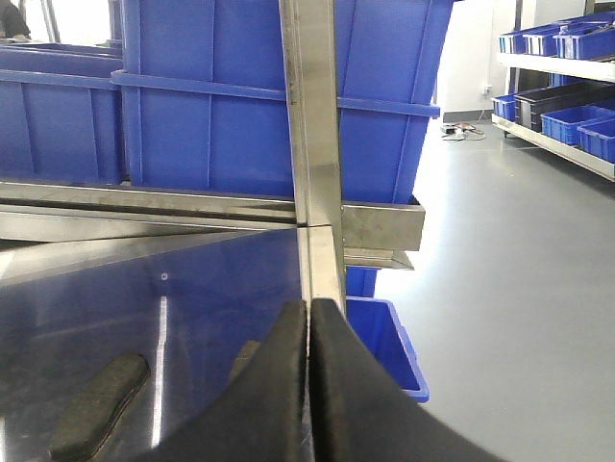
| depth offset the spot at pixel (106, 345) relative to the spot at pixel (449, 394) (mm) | -1140 |
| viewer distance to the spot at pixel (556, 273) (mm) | 2279 |
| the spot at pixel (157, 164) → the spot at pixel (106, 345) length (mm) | 359 |
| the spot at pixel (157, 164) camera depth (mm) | 728 |
